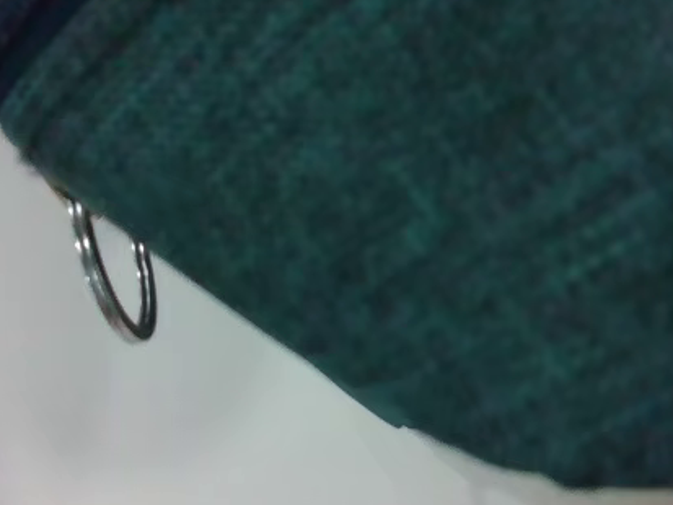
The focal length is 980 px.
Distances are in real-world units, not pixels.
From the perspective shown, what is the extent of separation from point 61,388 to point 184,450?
0.137 ft

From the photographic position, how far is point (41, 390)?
0.281m

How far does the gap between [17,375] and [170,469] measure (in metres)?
0.055

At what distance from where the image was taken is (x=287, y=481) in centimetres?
25.2

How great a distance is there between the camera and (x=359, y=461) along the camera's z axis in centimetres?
24.7

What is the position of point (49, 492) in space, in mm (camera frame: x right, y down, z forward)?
(-76, 64, 273)

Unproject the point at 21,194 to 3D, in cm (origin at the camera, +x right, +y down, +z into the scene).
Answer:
(-9.1, -1.7, 29.7)

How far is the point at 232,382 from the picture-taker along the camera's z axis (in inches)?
10.32

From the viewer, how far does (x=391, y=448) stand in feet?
0.804

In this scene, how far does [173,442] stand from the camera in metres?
0.265

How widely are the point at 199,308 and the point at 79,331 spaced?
0.037 m

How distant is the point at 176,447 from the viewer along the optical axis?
0.866 feet

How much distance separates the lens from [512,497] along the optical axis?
0.769 feet

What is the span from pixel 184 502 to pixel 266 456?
0.025 metres

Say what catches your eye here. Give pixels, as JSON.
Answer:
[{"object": "bag", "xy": [458, 150]}]
